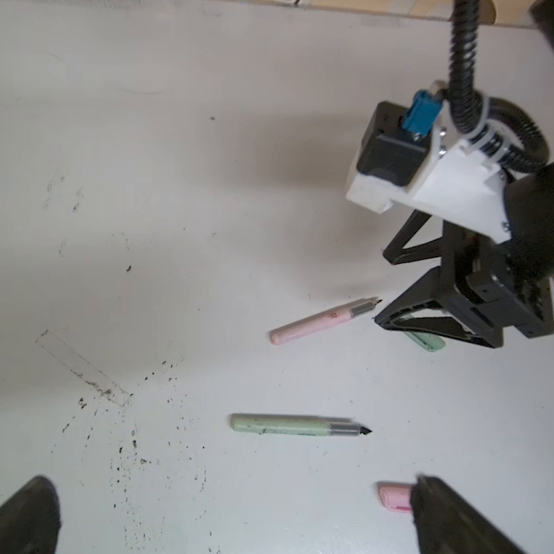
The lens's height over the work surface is 0.308 metres.
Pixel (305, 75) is 0.000 metres above the work surface.
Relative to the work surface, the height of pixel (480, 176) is 0.177 metres.
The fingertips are 0.204 metres off the work surface.
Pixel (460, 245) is 0.146 metres above the work surface.
